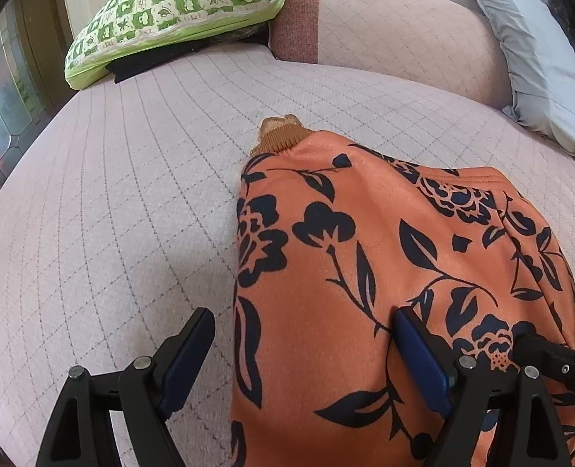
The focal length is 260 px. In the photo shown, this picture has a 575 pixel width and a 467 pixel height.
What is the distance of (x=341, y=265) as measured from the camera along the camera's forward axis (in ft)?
0.338

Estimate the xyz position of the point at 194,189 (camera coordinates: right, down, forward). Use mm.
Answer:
(-80, -38, 206)

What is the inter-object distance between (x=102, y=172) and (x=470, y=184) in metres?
0.363

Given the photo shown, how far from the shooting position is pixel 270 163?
143 mm

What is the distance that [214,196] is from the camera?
202 millimetres

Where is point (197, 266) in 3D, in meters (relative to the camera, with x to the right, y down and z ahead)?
(-0.062, 0.022, 0.166)

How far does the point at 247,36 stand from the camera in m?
0.426

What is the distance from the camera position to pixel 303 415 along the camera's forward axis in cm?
7.1

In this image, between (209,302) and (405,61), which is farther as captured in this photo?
(405,61)

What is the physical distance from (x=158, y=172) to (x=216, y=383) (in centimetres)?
19.4

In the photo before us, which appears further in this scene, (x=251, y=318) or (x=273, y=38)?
(x=273, y=38)

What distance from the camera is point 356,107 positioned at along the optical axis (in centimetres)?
28.6

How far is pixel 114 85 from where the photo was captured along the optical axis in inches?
14.79

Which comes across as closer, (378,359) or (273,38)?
(378,359)

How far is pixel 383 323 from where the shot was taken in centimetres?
9.5

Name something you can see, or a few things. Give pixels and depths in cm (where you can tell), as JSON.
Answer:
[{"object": "green patterned quilt", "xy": [169, 11]}, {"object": "pale quilted sofa", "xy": [115, 206], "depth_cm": 19.9}, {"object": "orange floral garment", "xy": [343, 268], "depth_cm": 10.2}, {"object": "grey pillow", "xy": [550, 69]}]

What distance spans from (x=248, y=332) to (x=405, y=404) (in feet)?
0.222

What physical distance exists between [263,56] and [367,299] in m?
0.497
